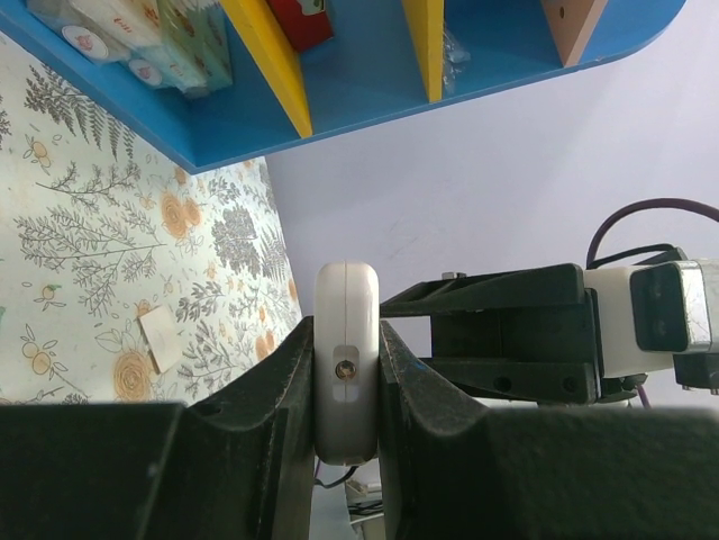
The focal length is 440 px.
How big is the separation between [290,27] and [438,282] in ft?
0.948

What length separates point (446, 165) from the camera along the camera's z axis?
31.40 inches

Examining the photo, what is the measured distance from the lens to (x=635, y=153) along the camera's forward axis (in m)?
0.756

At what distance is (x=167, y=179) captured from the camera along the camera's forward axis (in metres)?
0.430

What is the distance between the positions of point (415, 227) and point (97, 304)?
604mm

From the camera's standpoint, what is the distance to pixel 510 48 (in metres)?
0.423

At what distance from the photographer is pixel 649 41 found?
408 millimetres

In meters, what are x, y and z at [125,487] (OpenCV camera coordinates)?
(-0.015, 0.015, 0.030)

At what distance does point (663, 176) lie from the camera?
0.753 meters

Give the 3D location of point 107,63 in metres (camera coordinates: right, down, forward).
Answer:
(-0.193, -0.167, 0.345)

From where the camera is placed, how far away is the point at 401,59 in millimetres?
442

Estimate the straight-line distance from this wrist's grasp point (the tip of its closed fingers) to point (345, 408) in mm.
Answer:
46

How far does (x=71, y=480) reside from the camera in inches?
1.19

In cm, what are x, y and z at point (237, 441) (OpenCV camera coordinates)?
(-1.1, 1.7, 4.4)

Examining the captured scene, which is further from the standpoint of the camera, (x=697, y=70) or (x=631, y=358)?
(x=697, y=70)

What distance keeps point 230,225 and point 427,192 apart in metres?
0.392

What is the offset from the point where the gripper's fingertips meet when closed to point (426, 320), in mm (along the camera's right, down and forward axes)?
(145, 69, 689)

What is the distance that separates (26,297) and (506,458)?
0.287 meters

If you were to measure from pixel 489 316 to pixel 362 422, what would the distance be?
17.7cm

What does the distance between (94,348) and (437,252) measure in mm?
627

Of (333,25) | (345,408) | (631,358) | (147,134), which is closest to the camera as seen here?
(345,408)

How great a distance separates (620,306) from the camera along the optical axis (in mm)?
227

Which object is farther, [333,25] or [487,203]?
[487,203]

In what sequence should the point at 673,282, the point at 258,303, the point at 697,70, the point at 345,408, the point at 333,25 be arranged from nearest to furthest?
1. the point at 345,408
2. the point at 673,282
3. the point at 333,25
4. the point at 258,303
5. the point at 697,70

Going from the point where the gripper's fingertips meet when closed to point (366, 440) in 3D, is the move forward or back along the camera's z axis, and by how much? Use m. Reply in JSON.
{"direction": "back", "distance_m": 0.044}

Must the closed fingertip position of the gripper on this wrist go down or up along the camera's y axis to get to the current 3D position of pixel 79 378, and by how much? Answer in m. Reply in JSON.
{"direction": "down", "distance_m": 0.046}

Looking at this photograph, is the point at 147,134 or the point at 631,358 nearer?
the point at 631,358
